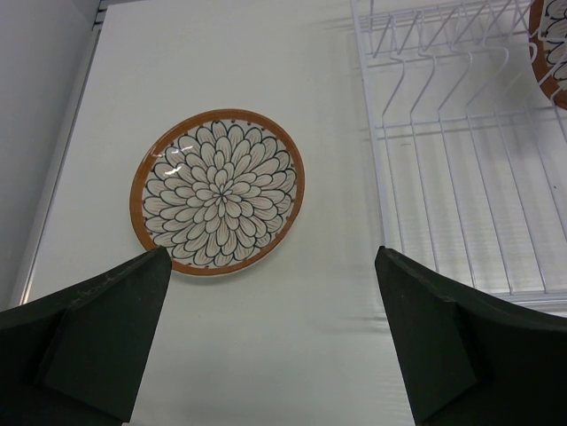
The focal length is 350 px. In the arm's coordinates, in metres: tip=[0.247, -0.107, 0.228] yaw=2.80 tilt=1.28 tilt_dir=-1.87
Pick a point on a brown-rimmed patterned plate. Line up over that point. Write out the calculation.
Brown-rimmed patterned plate: pixel (219, 184)
Going straight down, the gripper lands at: (308, 316)
Gap right in the image ~ -0.101 m
Gap up in the image ~ 0.156 m
Image right, in the arm's axes = (cos(yaw), sin(yaw)) = (cos(2.80), sin(2.80)) = (-0.942, 0.335)
Image up, in the arm's axes = (-sin(yaw), cos(yaw)) = (-0.335, -0.942)
Move = gap right * image right + gap up * image up = -0.101 * (-0.942, 0.335) + 0.156 * (-0.335, -0.942) = (0.043, -0.181) m
Goal = tip + move = (0.247, -0.107) + (0.043, -0.181) = (0.290, -0.288) m
Distance to move = sqrt(0.043**2 + (-0.181)**2) = 0.186 m
Already lined up (within 0.02 m)? 0.186 >= 0.02, so no
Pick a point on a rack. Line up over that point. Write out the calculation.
Rack: pixel (469, 137)
Going straight down, the gripper lands at: (308, 316)
Gap right in the image ~ 0.194 m
Gap up in the image ~ 0.193 m
Image right, in the arm's axes = (cos(yaw), sin(yaw)) = (cos(2.80), sin(2.80)) = (-0.942, 0.335)
Image up, in the arm's axes = (-sin(yaw), cos(yaw)) = (-0.335, -0.942)
Move = gap right * image right + gap up * image up = 0.194 * (-0.942, 0.335) + 0.193 * (-0.335, -0.942) = (-0.247, -0.117) m
Goal = tip + move = (0.247, -0.107) + (-0.247, -0.117) = (0.000, -0.224) m
Distance to move = sqrt((-0.247)**2 + (-0.117)**2) = 0.273 m
Already lined up (within 0.02 m)? 0.273 >= 0.02, so no
